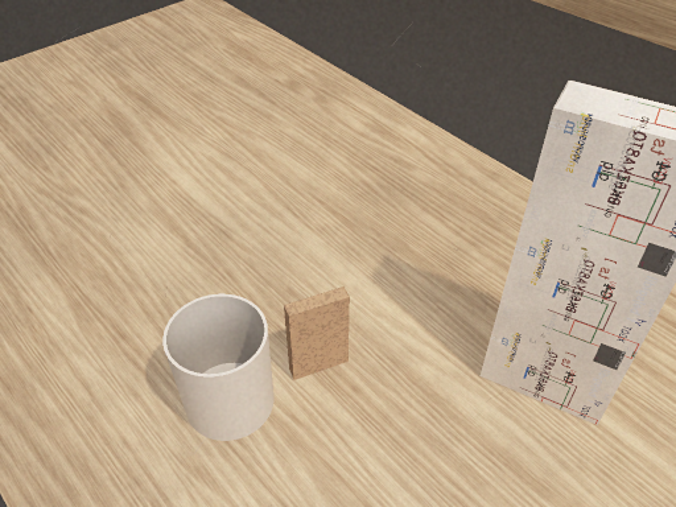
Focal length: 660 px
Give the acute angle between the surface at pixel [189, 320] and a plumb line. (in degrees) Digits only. 1
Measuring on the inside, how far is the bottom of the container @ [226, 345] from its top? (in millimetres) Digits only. 49
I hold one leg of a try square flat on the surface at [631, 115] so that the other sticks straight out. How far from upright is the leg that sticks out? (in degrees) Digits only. 0
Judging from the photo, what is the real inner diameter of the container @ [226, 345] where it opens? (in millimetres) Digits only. 41
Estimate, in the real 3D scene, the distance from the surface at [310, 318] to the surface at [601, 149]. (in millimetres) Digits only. 141
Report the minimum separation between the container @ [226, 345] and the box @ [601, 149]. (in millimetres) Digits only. 101
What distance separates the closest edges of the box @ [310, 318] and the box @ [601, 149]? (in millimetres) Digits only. 65
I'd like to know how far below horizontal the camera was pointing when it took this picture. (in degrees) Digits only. 45
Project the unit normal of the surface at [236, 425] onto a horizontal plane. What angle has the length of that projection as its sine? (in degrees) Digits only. 89
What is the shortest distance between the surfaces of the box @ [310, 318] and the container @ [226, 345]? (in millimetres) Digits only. 10
